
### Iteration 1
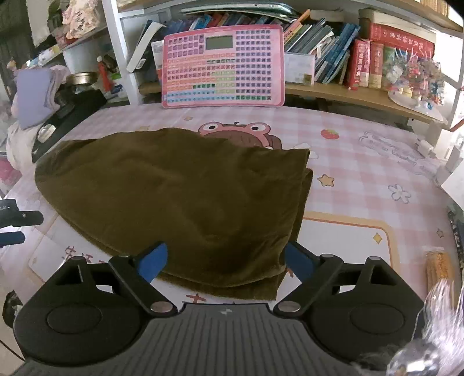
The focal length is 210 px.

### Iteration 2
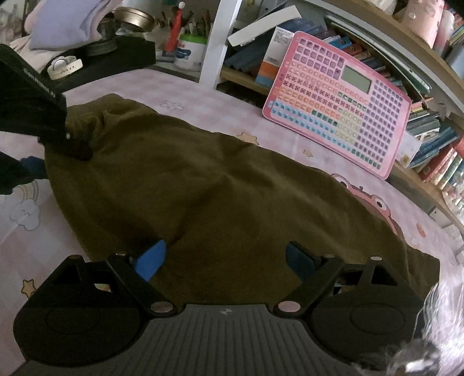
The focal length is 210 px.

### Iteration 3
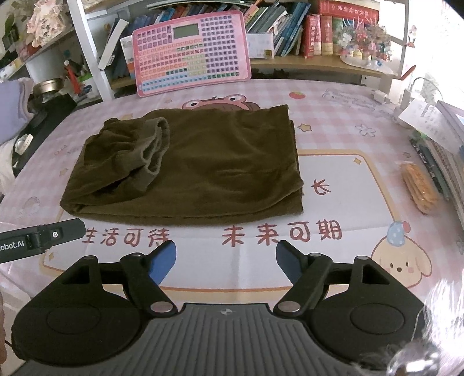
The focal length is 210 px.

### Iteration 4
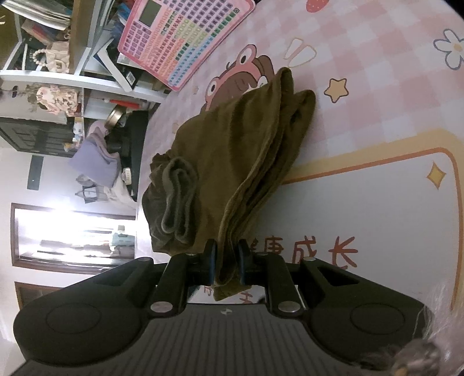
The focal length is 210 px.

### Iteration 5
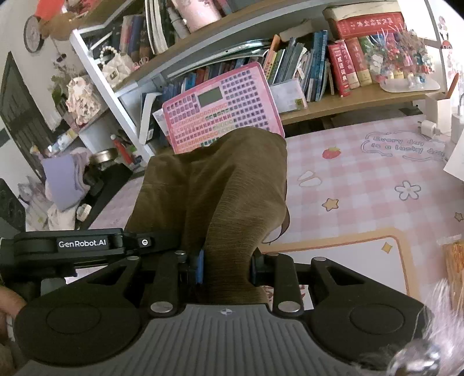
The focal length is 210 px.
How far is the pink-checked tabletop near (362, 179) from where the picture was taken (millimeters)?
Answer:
289
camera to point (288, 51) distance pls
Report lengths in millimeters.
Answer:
436
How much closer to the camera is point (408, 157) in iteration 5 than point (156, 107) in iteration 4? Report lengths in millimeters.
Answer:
469
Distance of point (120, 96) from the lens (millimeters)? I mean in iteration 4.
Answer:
697
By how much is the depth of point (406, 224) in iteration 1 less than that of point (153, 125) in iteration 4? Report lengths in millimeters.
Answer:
481
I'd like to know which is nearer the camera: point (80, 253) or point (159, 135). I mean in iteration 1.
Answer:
point (80, 253)
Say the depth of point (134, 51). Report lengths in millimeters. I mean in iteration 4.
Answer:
418
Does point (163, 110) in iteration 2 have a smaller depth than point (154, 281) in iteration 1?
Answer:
no
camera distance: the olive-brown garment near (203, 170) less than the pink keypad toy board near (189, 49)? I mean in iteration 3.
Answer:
yes
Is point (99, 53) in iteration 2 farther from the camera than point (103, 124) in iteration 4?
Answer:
no
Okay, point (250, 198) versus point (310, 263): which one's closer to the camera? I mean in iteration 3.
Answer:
point (310, 263)
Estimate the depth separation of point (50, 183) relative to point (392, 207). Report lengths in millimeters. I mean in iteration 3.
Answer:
127
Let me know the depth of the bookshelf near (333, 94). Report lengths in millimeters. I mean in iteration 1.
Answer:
429
